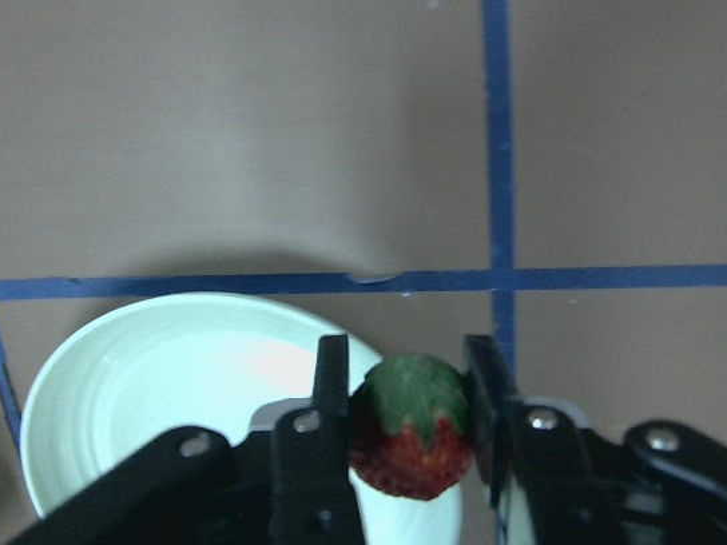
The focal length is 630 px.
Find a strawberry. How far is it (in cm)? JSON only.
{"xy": [410, 450], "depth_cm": 13.1}
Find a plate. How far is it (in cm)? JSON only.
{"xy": [163, 364], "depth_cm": 27.9}
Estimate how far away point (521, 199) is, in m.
0.246
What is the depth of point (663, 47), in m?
0.222
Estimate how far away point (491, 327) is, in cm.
26.6
